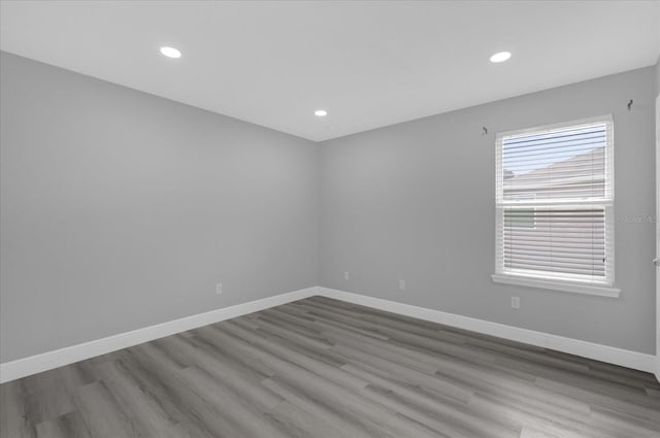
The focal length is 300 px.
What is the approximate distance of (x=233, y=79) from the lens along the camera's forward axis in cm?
291

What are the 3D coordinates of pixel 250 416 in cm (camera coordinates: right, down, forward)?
(-53, 132, 200)

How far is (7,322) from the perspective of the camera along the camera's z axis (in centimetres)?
243

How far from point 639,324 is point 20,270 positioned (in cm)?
532

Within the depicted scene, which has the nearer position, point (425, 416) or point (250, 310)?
point (425, 416)

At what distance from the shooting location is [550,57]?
2473 mm

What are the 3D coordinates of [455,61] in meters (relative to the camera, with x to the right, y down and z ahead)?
(1.07, -1.35, 2.55)

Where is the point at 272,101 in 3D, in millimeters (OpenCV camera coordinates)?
(-662, -1361, 3455)

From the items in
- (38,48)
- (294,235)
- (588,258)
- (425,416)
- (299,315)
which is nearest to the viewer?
(425,416)

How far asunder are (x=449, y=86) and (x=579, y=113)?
1259 mm

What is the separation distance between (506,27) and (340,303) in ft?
12.7

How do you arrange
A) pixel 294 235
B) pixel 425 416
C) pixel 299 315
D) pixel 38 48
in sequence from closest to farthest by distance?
pixel 425 416, pixel 38 48, pixel 299 315, pixel 294 235

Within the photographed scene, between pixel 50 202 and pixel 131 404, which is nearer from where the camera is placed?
pixel 131 404

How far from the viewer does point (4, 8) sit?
1.94 m

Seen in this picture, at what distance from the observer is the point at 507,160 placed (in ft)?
11.0

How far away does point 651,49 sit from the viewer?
236cm

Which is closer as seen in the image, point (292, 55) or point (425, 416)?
point (425, 416)

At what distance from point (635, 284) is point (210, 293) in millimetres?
4374

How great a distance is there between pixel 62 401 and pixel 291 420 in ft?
5.60

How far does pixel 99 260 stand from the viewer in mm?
2895

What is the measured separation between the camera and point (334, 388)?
2.33 metres

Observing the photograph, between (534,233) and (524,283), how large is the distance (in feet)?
1.80

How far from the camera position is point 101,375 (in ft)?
8.23
